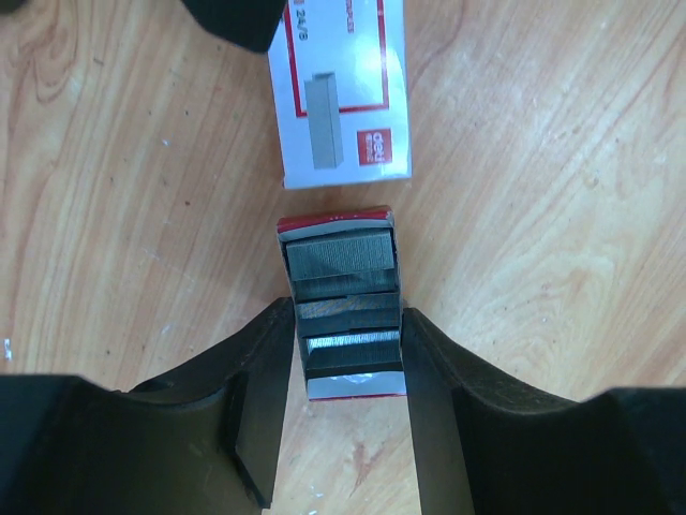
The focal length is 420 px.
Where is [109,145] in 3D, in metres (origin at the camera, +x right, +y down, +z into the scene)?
(-0.080, -0.039, 0.138)

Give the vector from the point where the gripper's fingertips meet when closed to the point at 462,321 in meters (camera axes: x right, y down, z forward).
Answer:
(0.042, 0.003, 0.003)

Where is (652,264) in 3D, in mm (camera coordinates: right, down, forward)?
(104, 1, 142)

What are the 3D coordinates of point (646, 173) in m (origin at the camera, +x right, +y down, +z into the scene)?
(0.096, -0.028, 0.133)

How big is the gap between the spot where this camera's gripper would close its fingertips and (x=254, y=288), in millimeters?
35

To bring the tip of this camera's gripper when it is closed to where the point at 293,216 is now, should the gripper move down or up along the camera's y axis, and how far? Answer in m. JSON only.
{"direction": "up", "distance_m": 0.034}

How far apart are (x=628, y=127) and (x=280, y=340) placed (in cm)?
12.5

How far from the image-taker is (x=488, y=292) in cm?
14.8

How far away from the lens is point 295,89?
0.12 metres

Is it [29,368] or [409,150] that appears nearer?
[409,150]

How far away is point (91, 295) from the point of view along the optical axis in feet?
0.51

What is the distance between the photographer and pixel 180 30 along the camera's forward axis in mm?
126

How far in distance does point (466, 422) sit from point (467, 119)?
0.321 ft

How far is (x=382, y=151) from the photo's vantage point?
0.12 meters

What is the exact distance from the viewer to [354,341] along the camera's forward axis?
0.482 ft

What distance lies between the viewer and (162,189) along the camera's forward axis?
142mm

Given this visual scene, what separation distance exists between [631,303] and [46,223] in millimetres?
210

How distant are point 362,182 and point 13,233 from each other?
127mm

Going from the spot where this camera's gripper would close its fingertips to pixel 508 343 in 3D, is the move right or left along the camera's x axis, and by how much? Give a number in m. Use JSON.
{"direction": "right", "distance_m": 0.059}

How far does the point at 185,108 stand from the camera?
13.3cm

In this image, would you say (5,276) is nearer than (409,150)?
No

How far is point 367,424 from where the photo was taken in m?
0.17

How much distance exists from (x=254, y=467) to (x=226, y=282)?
7.5cm

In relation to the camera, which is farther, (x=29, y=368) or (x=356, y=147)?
(x=29, y=368)

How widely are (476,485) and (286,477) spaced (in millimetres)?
138
